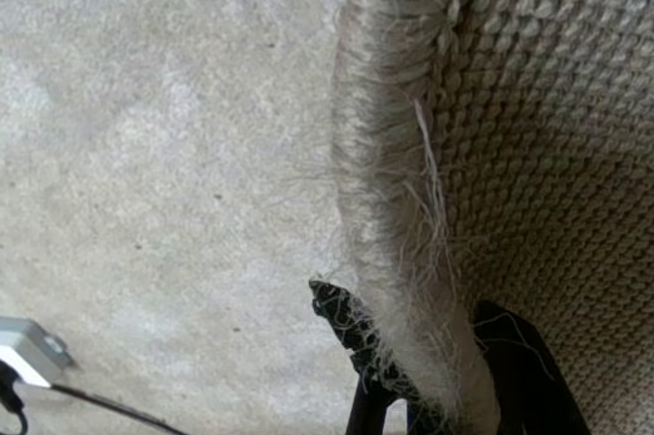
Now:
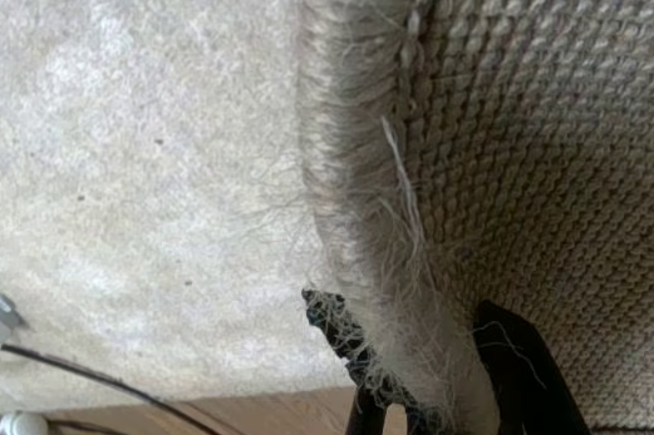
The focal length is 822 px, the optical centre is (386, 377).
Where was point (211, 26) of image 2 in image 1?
[275, 94]
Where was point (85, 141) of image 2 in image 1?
[148, 194]
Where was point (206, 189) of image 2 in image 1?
[260, 242]
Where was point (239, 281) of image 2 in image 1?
[286, 329]
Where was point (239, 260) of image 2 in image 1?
[287, 309]
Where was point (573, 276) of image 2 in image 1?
moved
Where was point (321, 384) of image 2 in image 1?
hidden
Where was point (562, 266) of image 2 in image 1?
moved
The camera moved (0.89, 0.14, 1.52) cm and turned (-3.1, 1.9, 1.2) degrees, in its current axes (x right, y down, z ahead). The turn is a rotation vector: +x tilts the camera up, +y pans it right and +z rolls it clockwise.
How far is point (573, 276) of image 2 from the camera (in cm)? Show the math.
Same point in image 1: it moved, so can't triangulate
Estimated depth ≈ 14.2 cm
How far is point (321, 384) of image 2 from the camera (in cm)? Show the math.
Same point in image 1: hidden, so can't triangulate
Estimated depth ≈ 62.0 cm
